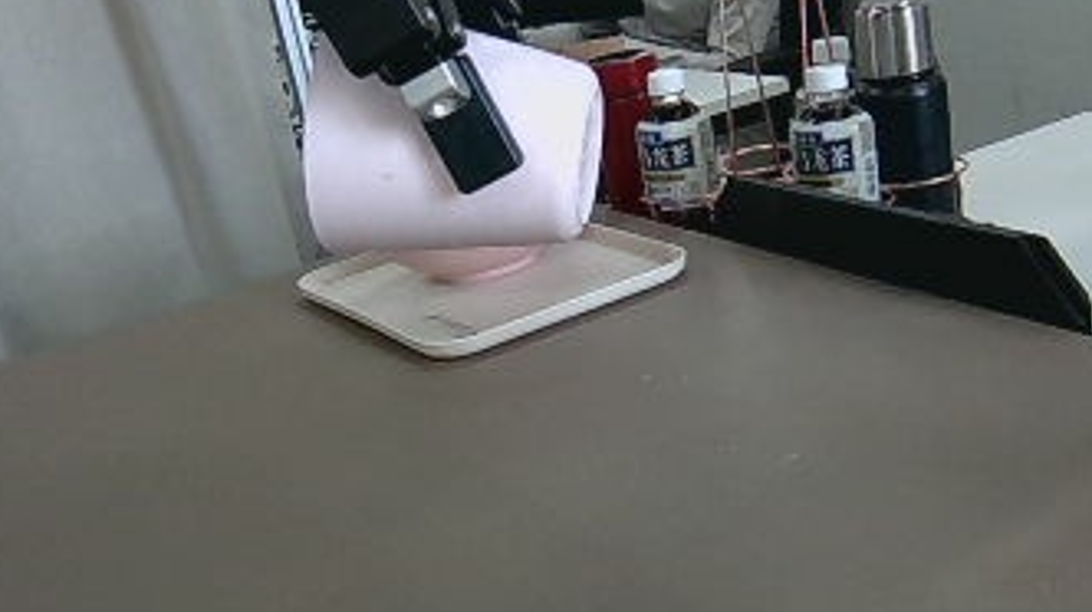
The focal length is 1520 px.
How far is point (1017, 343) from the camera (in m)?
0.868
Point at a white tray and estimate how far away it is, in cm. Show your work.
Location: (593, 271)
Edge pixels: (344, 314), (680, 270)
Apparent size = √((680 − 344)² + (314 − 270)²) = 339 px
Actual size ≈ 25.8 cm
Distance = focal length × actual size ÷ apparent size = 1520 × 25.8 ÷ 339 = 115.7 cm
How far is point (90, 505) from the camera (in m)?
0.927
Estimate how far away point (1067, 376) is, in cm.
81.5
